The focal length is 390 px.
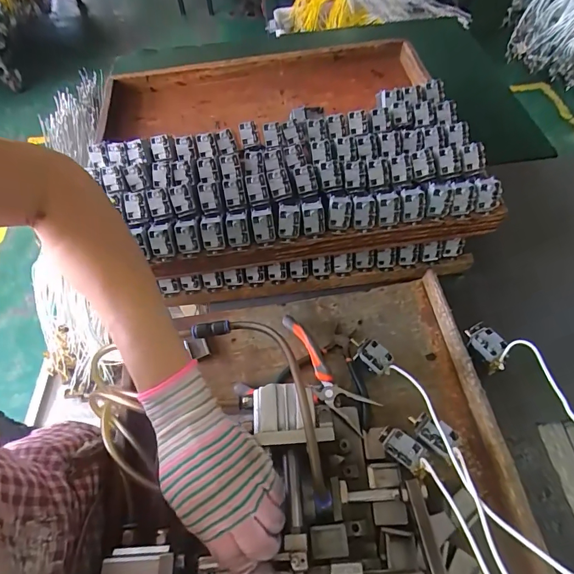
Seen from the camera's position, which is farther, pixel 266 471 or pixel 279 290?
pixel 279 290

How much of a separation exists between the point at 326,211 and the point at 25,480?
356mm

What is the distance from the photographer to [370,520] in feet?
1.238

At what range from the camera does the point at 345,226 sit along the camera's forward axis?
440mm

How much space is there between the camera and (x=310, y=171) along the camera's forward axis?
45.6 centimetres

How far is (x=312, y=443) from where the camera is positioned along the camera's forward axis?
0.343m

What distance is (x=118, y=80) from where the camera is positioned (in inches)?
26.63

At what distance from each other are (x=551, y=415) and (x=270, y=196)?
15.96 inches

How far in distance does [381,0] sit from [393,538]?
2217 millimetres

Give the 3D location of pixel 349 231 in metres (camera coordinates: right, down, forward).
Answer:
(0.070, -0.062, 0.443)

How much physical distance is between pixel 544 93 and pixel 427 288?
7.203ft

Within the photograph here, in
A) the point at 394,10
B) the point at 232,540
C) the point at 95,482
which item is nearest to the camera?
the point at 232,540

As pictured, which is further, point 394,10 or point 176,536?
point 394,10

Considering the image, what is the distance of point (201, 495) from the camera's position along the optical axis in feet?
0.924

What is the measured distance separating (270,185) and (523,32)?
8.144 feet

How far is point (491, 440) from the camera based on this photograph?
39.2cm

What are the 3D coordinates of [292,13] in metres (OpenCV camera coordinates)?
(0.027, -1.427, 2.061)

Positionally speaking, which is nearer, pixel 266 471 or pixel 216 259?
pixel 266 471

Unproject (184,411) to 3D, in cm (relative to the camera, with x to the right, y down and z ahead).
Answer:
(-8.4, 10.3, 32.4)

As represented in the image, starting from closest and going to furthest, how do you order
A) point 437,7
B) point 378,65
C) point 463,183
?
point 463,183, point 378,65, point 437,7

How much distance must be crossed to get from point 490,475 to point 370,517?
12.8cm

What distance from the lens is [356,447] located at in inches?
15.88

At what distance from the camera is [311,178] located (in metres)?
0.455
